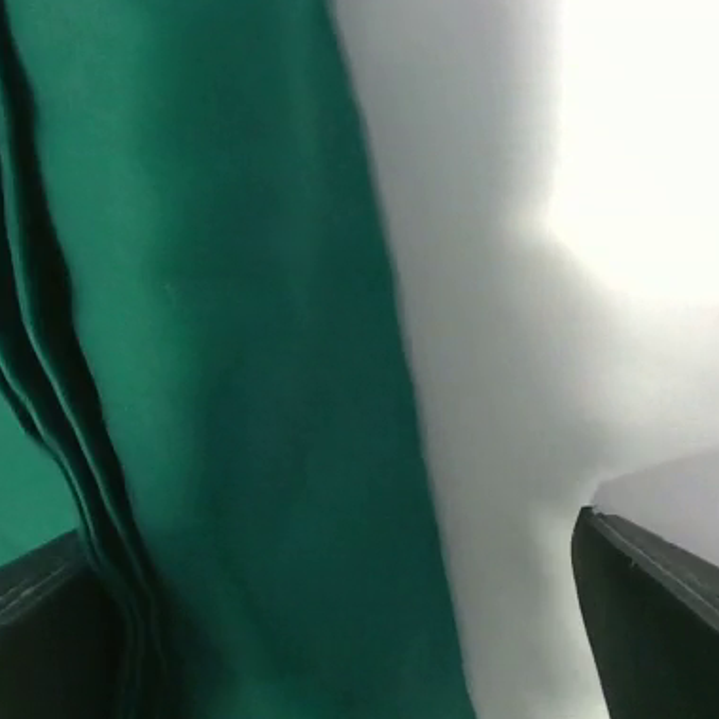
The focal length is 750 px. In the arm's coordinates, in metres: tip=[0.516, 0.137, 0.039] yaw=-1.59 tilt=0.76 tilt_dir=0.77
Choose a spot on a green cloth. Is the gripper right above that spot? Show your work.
Green cloth: pixel (142, 182)
Going straight down, the gripper lands at: (348, 518)
Error right in the image ≈ -0.010 m
Error up in the image ≈ 0.065 m
Image right, in the arm's axes = (cos(yaw), sin(yaw)) = (cos(-1.59), sin(-1.59)) = (-0.019, -1.000)
Image up, in the arm's axes = (-sin(yaw), cos(yaw)) = (1.000, -0.019)
Move = error right · image right + error up · image up = -0.010 · (-0.019, -1.000) + 0.065 · (1.000, -0.019) = (0.065, 0.009) m
Target = tip + move = (0.516, 0.137) + (0.065, 0.009) = (0.581, 0.146) m
Length of the move = √(0.065² + 0.009²) = 0.066 m
Lined up (within 0.02 m)? 0.066 ≥ 0.02, so no
